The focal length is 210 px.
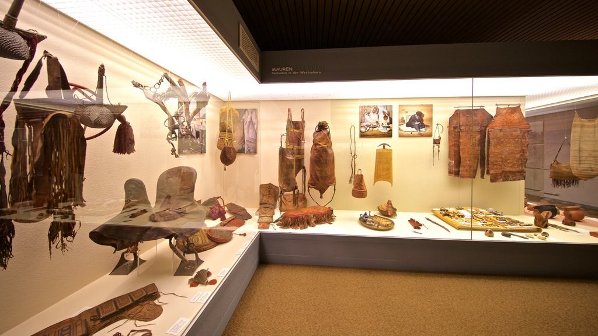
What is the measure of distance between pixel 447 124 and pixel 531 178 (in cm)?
117

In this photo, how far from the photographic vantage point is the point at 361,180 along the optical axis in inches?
123

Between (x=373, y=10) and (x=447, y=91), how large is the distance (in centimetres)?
154

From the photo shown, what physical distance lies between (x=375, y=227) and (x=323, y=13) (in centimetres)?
267

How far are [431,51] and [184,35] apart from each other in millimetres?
2759

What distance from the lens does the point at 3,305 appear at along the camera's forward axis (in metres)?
0.91

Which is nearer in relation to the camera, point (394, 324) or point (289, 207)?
point (394, 324)

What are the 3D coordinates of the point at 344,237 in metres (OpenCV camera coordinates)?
(0.56, 0.85, 2.55)

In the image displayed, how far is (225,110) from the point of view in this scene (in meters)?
2.34

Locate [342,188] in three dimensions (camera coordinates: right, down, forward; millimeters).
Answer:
(694, 331, 3295)

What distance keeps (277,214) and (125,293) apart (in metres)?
1.96

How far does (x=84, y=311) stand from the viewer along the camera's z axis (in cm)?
109

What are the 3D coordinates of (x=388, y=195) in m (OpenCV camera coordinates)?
(1.43, 0.43, 3.29)

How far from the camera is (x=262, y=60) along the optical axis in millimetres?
2805

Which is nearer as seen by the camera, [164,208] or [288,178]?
[164,208]

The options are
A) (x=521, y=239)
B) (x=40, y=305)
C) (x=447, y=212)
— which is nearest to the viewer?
(x=40, y=305)

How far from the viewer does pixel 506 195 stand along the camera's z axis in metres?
2.83

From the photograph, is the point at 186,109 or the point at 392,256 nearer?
the point at 186,109

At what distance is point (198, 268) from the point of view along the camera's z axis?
5.45ft

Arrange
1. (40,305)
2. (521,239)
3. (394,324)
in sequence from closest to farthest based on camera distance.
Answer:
1. (40,305)
2. (394,324)
3. (521,239)

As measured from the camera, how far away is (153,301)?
1267mm

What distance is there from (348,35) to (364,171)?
195cm

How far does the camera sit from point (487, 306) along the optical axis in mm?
1963
